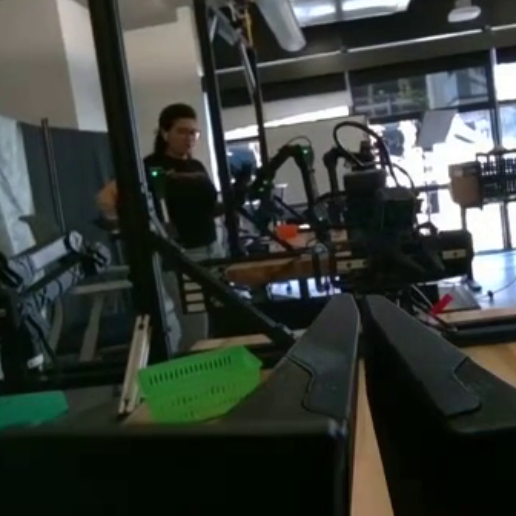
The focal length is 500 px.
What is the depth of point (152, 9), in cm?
417.2
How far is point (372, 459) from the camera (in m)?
0.49
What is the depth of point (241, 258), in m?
2.11
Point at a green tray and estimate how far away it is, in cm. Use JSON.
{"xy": [192, 386], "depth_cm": 68.6}
